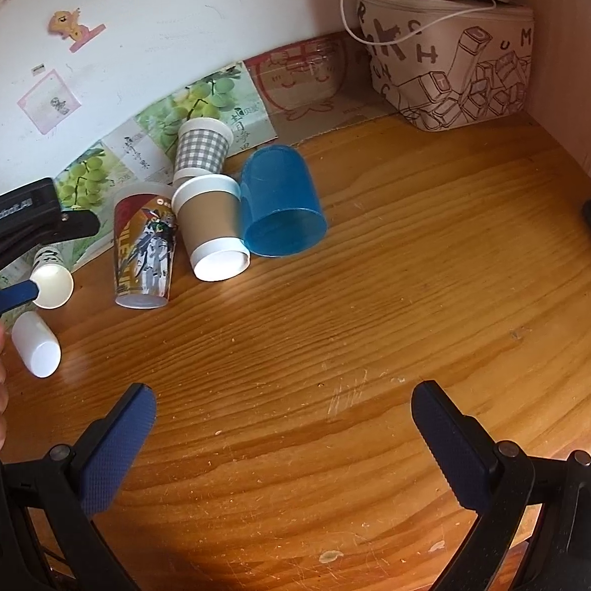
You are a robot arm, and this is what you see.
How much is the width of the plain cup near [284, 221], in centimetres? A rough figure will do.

Roughly 7 centimetres.

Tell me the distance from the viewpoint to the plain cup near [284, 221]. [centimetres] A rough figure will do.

Close to 29 centimetres.

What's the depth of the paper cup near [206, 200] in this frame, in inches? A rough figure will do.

It's roughly 10 inches from the lens.

